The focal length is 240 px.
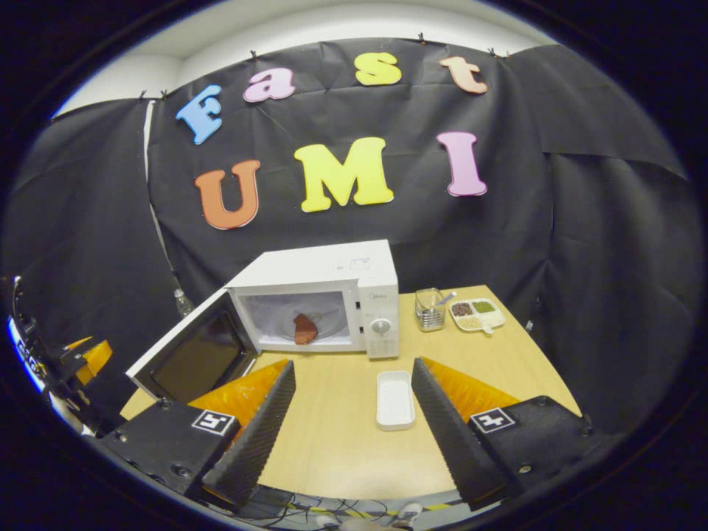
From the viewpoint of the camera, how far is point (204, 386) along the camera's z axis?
372mm

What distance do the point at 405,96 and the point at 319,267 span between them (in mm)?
878

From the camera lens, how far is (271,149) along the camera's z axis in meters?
0.833

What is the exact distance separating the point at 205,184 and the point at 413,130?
0.930 metres

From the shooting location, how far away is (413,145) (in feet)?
2.662

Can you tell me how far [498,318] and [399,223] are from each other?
54.4 cm

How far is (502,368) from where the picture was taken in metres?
0.431

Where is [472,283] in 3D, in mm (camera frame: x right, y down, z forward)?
(528, 89, 963)

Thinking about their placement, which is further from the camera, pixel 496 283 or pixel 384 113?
pixel 496 283

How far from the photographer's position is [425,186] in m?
0.852

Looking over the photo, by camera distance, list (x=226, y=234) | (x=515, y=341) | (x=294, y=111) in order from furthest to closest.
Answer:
(x=226, y=234) > (x=294, y=111) > (x=515, y=341)

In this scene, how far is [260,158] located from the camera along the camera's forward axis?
83.7 centimetres

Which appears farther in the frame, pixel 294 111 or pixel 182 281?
pixel 182 281

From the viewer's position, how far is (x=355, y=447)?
1.019 ft

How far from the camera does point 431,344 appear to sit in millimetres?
582

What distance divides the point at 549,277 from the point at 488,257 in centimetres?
38.9

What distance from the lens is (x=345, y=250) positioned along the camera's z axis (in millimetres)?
685

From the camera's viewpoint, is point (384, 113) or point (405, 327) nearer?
point (405, 327)

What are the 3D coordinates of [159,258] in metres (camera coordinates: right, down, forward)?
(-0.830, -0.040, 0.762)

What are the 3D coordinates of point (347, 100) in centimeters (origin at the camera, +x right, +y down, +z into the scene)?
(-1.9, -77.6, 75.6)

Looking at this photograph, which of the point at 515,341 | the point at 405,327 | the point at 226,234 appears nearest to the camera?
the point at 515,341

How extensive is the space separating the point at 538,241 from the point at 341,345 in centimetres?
100.3

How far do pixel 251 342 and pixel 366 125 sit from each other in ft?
3.155
